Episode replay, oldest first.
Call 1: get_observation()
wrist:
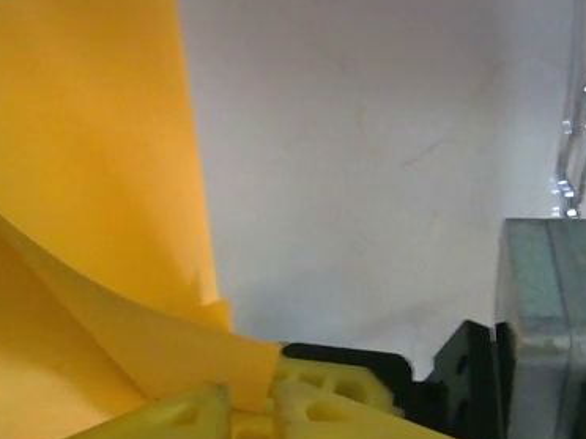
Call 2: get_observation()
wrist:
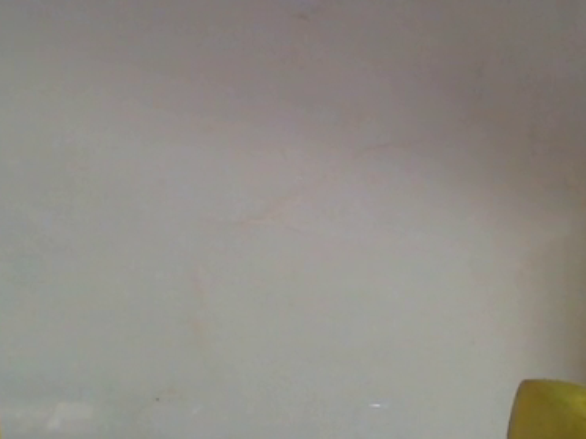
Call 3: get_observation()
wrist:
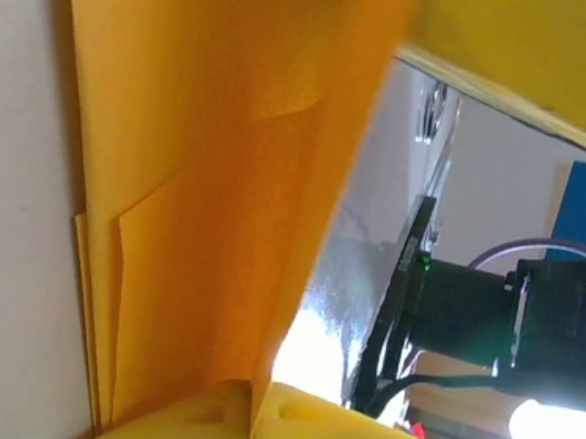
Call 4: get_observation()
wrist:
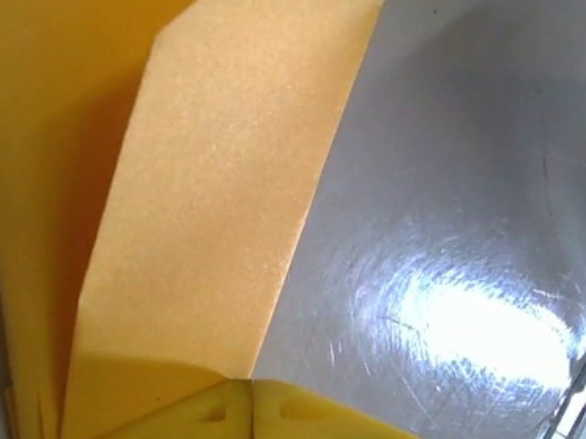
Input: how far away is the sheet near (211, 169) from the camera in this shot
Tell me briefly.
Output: About 7.9 centimeters.
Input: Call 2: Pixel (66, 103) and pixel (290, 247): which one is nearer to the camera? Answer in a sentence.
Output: It looks like pixel (66, 103) is nearer.
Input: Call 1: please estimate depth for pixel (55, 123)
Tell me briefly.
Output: 13.4 centimeters, roughly.
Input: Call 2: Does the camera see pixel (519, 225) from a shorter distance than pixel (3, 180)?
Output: No
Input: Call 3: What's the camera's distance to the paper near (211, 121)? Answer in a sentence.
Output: I'd say 7.7 centimeters.
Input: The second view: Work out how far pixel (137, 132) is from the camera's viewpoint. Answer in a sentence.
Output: Its depth is about 15.4 centimeters.
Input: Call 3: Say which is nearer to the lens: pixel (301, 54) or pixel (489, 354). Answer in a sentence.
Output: That would be pixel (301, 54).
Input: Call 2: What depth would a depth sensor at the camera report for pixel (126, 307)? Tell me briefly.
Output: About 16.2 centimeters.
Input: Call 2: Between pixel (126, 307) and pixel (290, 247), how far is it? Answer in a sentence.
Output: It comes to 5.1 centimeters.
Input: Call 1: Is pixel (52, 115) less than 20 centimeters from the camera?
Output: Yes
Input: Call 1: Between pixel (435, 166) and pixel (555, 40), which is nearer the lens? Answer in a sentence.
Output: It looks like pixel (435, 166) is nearer.
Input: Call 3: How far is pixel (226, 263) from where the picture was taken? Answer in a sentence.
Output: That's 9.0 centimeters.
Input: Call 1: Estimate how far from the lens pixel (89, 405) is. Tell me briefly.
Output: Somewhere near 16.5 centimeters.
